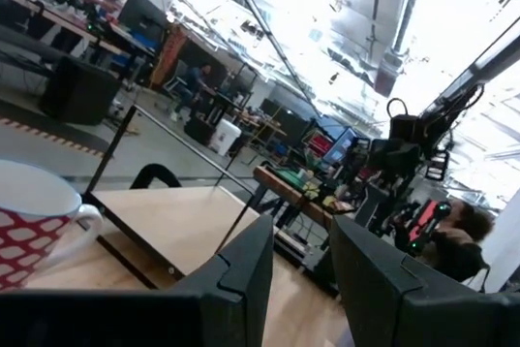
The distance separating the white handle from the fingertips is 10.2 in.
